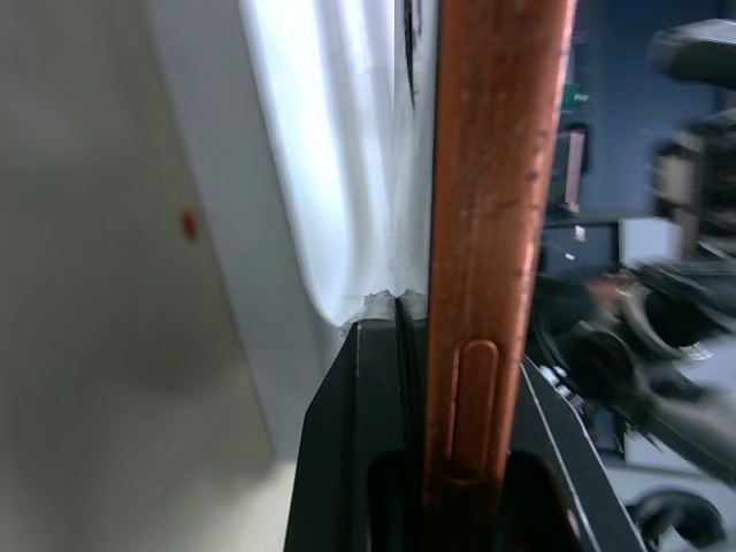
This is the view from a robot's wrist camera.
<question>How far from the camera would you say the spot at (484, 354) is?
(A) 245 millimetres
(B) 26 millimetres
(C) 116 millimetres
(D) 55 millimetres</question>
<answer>D</answer>
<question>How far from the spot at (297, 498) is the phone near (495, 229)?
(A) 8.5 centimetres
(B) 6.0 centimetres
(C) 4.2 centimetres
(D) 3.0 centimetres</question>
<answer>C</answer>
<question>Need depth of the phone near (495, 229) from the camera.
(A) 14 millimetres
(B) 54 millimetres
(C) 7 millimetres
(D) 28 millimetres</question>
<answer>B</answer>
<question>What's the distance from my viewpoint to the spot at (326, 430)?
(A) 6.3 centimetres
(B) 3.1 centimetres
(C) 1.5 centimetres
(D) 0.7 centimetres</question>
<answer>A</answer>
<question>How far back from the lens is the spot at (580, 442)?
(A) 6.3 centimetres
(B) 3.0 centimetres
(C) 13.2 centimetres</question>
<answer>A</answer>
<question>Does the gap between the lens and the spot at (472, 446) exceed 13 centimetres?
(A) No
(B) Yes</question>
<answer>A</answer>
